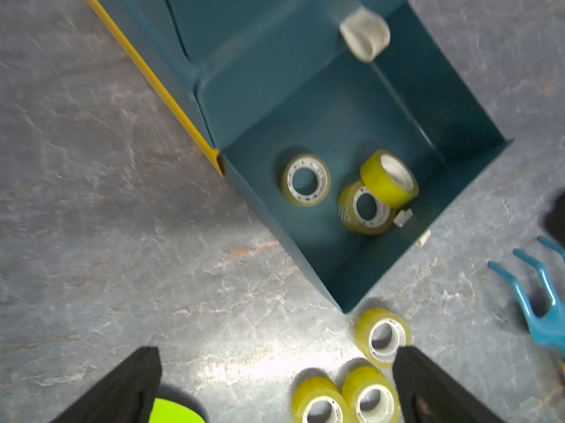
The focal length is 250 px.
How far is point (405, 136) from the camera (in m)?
0.250
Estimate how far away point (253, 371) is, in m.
0.224
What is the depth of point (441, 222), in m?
0.251
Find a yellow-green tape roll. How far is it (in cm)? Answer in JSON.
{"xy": [376, 318], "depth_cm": 22.5}
